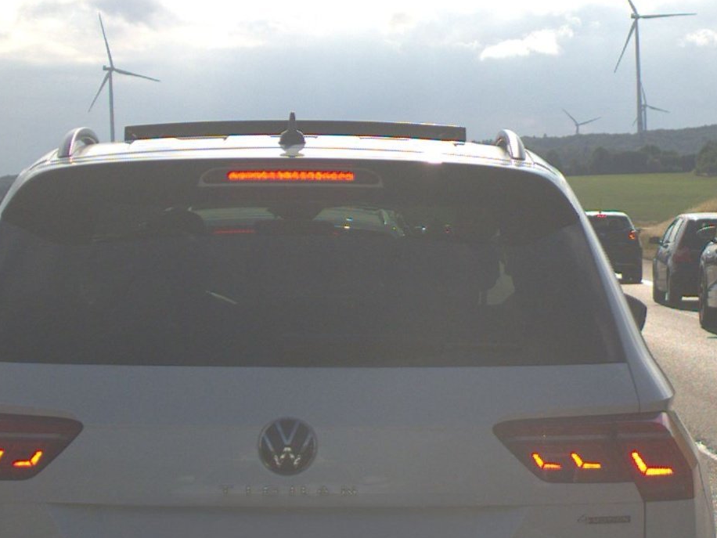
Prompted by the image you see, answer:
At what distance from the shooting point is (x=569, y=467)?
5.11 metres

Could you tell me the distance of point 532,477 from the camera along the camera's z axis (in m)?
5.16

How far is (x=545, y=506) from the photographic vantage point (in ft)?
16.5

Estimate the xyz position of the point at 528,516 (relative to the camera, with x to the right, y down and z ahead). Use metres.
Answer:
(0.32, 0.46, 5.06)

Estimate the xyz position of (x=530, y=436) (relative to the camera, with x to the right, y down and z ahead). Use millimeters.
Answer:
(325, 314, 5082)

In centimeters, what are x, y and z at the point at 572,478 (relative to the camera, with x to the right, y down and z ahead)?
(41, 40, 514)

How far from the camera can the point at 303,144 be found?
21.6 feet

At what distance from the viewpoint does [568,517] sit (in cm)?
505

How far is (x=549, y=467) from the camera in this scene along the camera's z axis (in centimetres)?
514

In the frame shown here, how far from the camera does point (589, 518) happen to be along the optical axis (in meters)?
5.05

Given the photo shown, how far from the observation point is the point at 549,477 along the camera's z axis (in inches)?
200

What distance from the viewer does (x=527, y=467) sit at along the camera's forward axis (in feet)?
16.7
